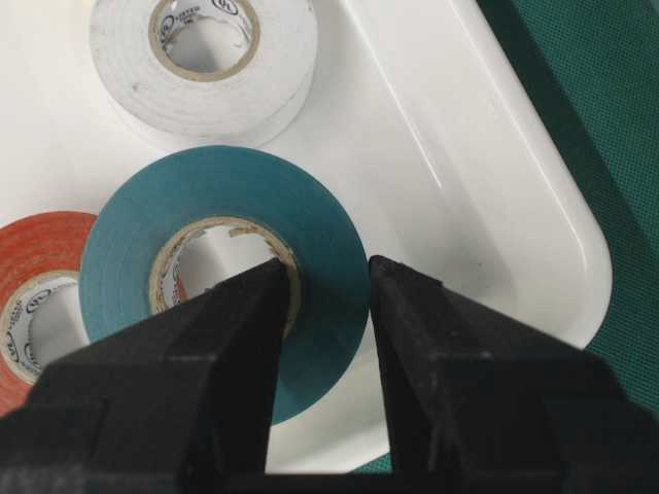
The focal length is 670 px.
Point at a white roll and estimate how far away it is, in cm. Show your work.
Position in the image: (239, 105)
Edges: (99, 73), (312, 73)
Apparent span = 312 - 99 = 213 px
Physical span: about 7.0 cm
Depth = focal length * physical span / apparent span = 670 * 7.0 / 213 = 22.0 cm
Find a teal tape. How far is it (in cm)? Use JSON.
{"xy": [301, 201], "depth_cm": 15.3}
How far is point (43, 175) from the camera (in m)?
0.233
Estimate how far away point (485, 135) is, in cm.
22.5
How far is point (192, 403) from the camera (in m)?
0.080
